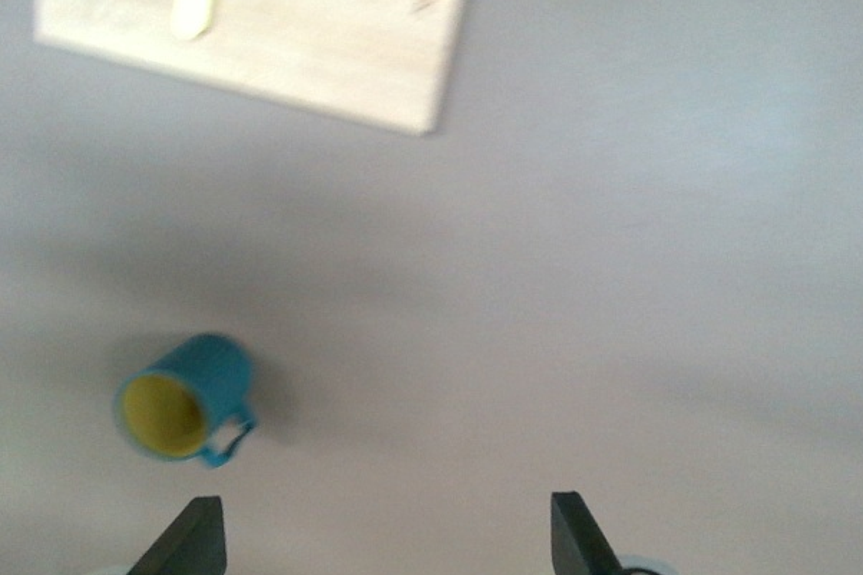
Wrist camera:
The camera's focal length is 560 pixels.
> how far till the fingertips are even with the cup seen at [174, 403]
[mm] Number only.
323
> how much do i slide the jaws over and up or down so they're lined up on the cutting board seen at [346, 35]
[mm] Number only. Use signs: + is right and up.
(-49, +230)
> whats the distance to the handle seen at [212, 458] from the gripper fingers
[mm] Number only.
391
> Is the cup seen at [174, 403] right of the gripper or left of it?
left
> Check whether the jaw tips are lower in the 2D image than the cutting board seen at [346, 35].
yes
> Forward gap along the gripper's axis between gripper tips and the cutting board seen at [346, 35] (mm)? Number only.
288
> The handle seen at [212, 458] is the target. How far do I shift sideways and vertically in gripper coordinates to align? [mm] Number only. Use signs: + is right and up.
(-180, -122)
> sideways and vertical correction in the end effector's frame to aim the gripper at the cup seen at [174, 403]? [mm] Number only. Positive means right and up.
(-212, -71)
